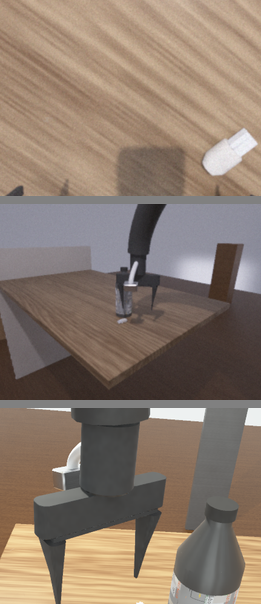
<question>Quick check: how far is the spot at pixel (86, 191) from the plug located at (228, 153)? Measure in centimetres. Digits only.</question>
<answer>11.2</answer>
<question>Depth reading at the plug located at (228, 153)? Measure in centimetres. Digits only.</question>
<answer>15.8</answer>
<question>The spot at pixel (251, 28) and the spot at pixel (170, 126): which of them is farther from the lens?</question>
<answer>spot at pixel (170, 126)</answer>
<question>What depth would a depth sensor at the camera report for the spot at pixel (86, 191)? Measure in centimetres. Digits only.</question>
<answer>20.1</answer>
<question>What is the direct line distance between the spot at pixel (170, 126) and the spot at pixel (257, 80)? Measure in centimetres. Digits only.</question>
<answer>6.8</answer>
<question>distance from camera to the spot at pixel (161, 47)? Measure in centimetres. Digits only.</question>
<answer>15.6</answer>
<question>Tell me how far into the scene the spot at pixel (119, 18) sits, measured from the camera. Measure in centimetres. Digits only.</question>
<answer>15.4</answer>
